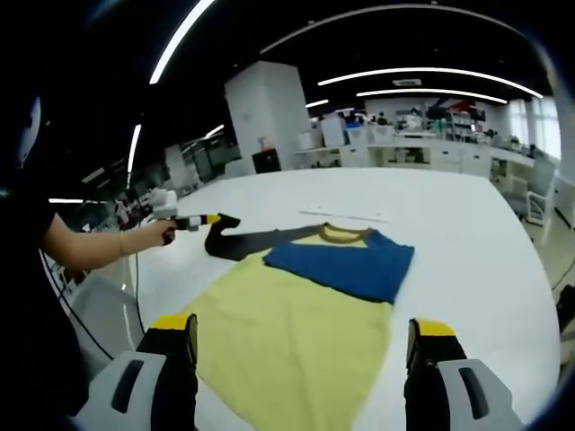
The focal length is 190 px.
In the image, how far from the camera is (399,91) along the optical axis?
4.12 m

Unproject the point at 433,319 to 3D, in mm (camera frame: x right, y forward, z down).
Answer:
(190, 196, 124)

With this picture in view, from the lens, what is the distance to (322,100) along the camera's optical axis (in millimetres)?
4911

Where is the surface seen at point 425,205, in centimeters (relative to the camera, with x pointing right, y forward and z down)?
(38.5, 48.2, -7.8)

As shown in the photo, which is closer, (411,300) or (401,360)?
(401,360)

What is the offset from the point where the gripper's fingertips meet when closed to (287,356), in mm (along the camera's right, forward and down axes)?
(-26, 85, 110)

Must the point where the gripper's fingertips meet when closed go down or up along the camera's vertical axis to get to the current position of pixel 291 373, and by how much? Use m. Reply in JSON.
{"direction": "down", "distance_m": 0.121}

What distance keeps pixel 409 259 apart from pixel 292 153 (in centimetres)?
298.0

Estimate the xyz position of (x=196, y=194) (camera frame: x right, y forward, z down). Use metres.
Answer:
(-0.953, 1.586, -0.342)

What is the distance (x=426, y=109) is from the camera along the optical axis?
154.32 inches

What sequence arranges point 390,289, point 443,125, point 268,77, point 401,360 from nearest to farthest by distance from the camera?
point 401,360, point 390,289, point 268,77, point 443,125

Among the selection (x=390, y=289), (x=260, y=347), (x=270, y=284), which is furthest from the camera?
(x=270, y=284)

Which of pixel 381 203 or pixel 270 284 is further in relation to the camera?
pixel 381 203

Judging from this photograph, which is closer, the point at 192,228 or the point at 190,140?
the point at 192,228

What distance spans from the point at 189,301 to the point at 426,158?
16.682 ft

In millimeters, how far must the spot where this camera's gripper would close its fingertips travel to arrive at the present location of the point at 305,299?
181

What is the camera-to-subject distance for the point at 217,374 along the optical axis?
0.19 m

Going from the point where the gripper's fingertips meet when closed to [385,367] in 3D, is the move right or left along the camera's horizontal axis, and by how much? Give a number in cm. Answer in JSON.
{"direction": "right", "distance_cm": 9.3}

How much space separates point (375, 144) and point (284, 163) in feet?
4.72

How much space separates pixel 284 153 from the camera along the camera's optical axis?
284.7cm

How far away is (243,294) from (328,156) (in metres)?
3.23

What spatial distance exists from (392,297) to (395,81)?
665.9 cm

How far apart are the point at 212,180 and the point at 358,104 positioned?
5.17 m

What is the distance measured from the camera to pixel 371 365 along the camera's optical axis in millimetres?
174

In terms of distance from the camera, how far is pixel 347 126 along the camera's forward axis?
2.28m

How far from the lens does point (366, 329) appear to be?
0.22 meters

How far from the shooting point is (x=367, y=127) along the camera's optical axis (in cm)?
202.4
